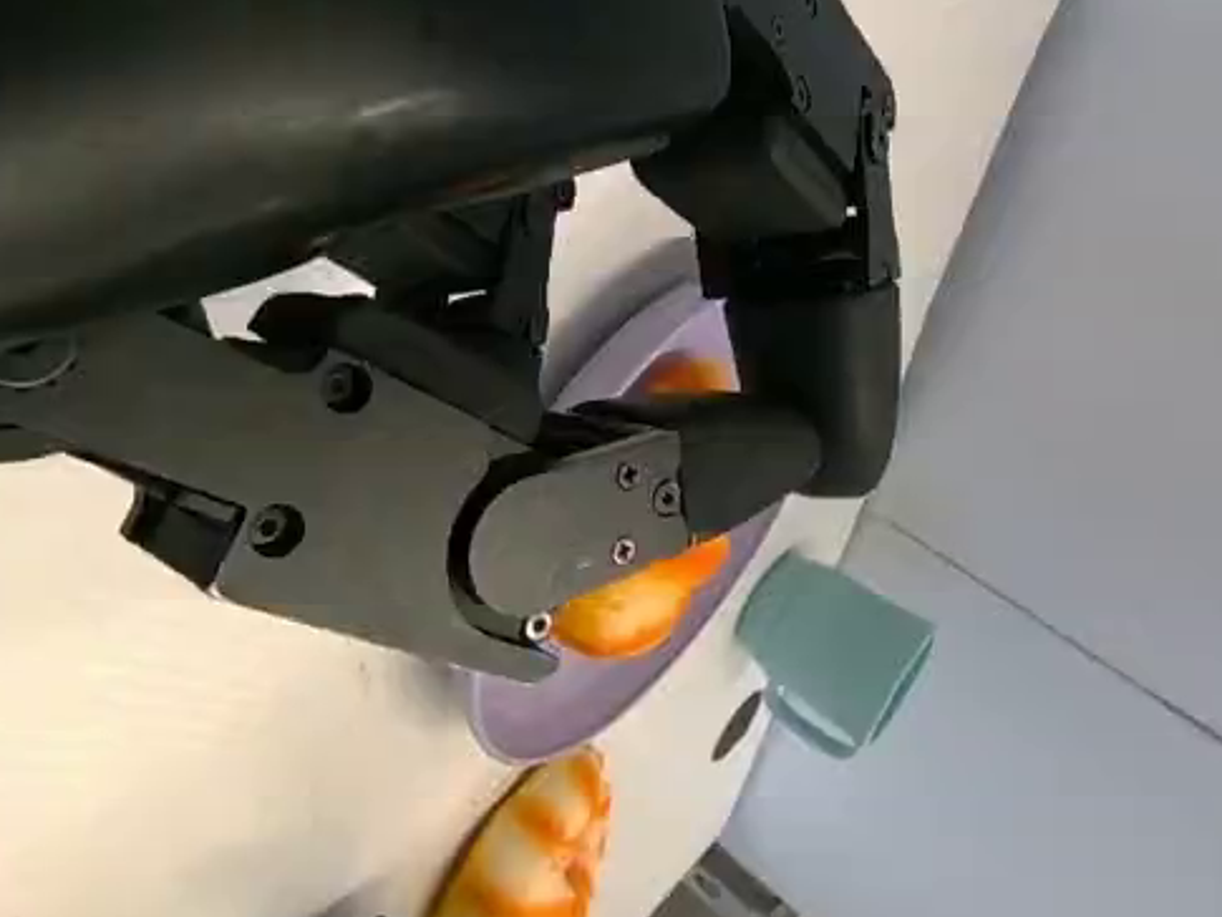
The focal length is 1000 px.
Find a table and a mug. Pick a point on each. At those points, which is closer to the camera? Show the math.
Table: at (177, 762), depth ≈ 24.0 cm
Mug: at (832, 646), depth ≈ 51.2 cm
Compare the depths: 24.0 < 51.2
Closer: table
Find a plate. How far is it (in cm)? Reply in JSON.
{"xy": [568, 699], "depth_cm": 36.8}
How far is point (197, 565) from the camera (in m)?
0.08
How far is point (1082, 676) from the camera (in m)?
0.58
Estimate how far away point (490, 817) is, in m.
0.40
